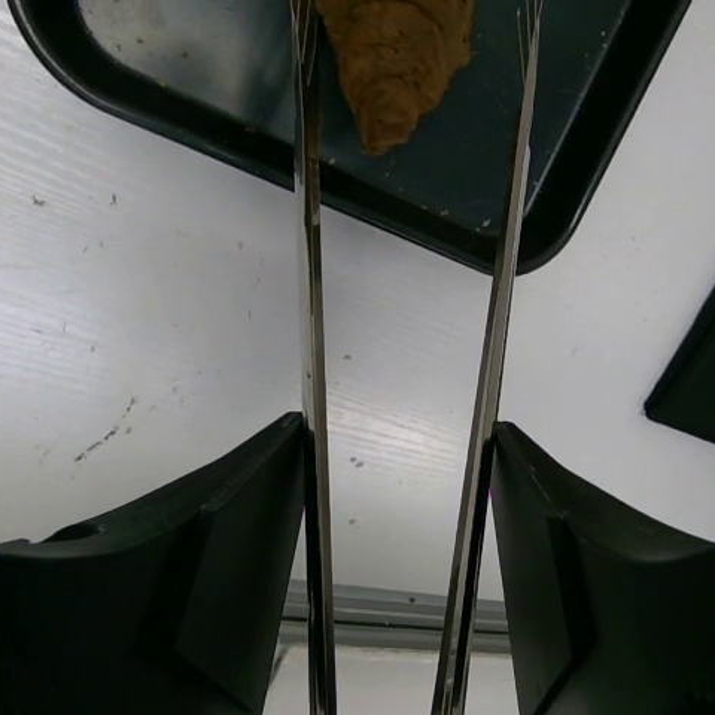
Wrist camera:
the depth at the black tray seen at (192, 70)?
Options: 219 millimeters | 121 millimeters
219 millimeters
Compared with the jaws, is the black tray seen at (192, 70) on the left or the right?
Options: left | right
left
